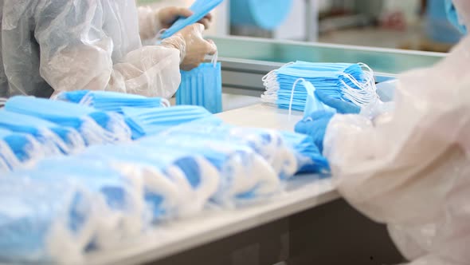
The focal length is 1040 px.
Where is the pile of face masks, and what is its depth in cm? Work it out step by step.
Position in the image: (321, 81)
Edge pixels: (264, 85), (374, 81)
Size in pixels = √((374 - 264)² + (85 - 81)²) = 110 px
Physical size ≈ 18.2 cm
Distance = focal length × physical size / size in pixels = 1040 × 18.2 / 110 = 172.1 cm
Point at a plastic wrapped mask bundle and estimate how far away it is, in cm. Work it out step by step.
Position in the image: (229, 166)
Edge pixels: (142, 139), (277, 191)
Size in pixels = √((277 - 142)² + (191 - 139)²) = 145 px
Physical size ≈ 18.3 cm
Distance = focal length × physical size / size in pixels = 1040 × 18.3 / 145 = 131.3 cm
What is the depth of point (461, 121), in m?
1.284
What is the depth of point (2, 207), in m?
1.179
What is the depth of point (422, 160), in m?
1.318
